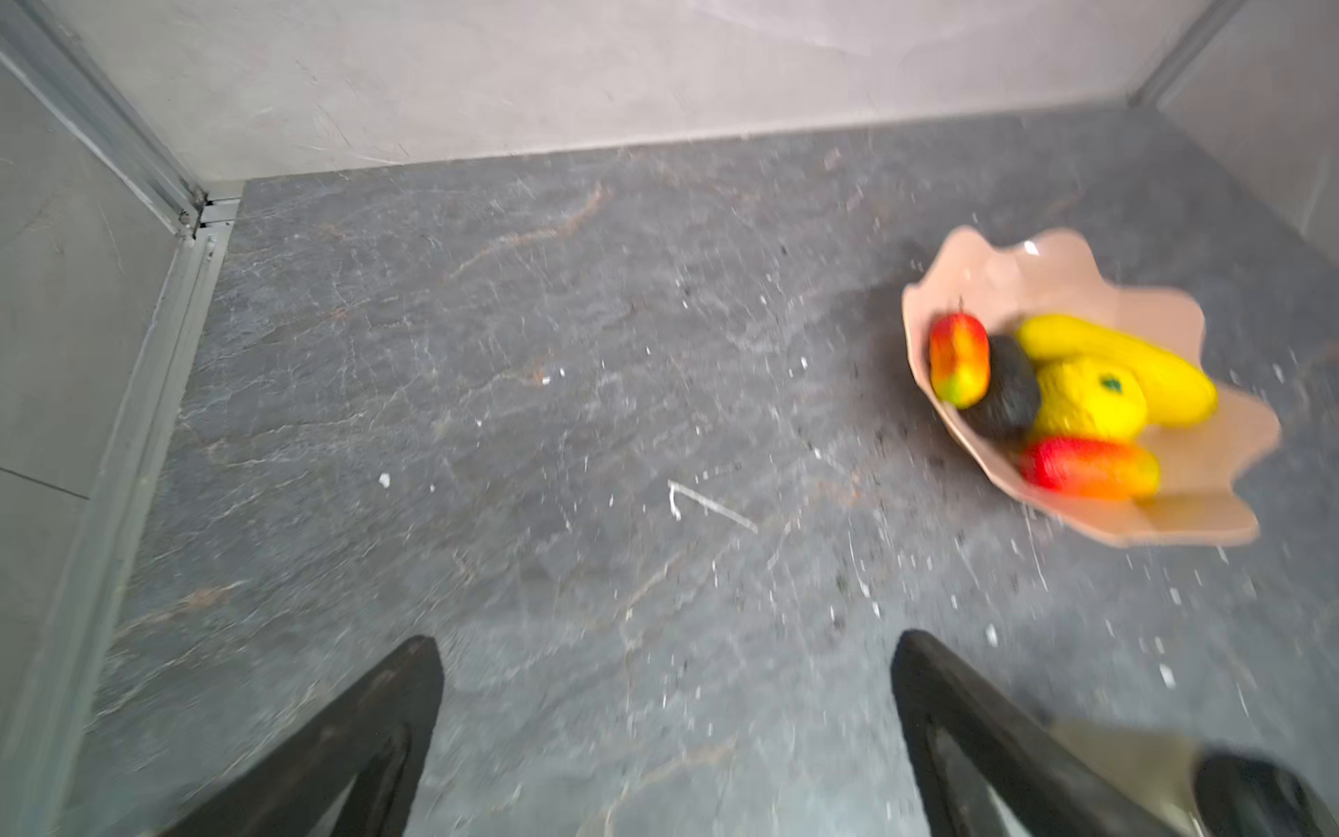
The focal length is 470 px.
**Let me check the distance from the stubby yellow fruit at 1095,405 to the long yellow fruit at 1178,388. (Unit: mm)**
~71mm

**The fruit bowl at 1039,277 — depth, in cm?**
~40.9cm

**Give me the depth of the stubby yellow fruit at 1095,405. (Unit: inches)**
~12.9in

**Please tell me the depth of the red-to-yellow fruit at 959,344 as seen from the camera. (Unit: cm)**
~34.5cm

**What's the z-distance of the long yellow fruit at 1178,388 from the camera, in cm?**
~33.8cm

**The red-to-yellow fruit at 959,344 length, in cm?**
~7.1cm

